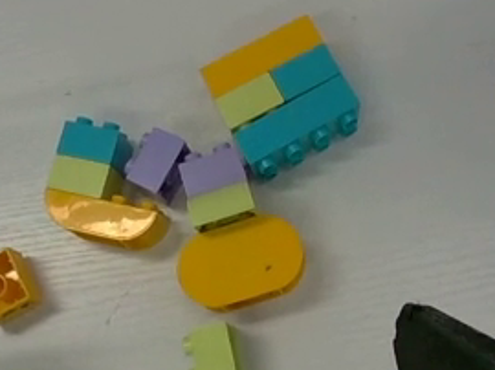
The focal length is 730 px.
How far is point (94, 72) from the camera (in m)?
0.426
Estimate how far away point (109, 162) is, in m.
0.379
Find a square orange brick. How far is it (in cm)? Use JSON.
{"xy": [0, 286], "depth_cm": 39.6}
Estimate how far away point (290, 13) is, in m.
0.409
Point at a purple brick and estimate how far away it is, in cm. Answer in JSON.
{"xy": [151, 171], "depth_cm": 37.4}
